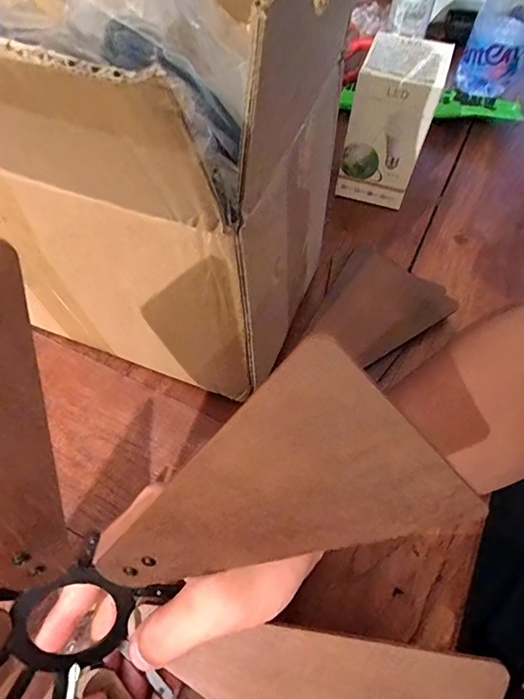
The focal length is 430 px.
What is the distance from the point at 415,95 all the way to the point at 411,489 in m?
0.32

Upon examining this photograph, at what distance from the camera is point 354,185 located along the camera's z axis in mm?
427

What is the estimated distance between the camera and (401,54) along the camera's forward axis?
35.3cm

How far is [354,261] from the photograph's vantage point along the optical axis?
0.39m

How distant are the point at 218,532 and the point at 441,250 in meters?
0.35

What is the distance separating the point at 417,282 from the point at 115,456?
282 mm

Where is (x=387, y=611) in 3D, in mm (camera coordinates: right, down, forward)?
(76, 159, 263)

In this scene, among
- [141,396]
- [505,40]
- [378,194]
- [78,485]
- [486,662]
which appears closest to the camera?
[486,662]

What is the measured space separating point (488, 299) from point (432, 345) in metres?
0.08

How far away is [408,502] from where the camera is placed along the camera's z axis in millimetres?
160

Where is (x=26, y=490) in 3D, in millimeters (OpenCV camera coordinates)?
(-86, 51, 158)

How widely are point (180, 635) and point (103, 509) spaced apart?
12.2 centimetres

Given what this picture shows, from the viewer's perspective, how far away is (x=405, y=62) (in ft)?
1.14

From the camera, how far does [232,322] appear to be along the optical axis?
0.23m

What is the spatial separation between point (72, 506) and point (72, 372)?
0.10m

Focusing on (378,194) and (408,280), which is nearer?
(408,280)

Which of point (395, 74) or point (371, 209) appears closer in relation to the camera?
point (395, 74)

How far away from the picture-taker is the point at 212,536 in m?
0.18

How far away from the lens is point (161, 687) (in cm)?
21.9

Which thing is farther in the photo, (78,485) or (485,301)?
(485,301)

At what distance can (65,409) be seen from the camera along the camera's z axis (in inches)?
12.82

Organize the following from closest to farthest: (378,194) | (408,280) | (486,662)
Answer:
(486,662)
(408,280)
(378,194)

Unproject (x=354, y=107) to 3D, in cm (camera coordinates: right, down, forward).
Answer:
(7.8, -20.6, 36.9)
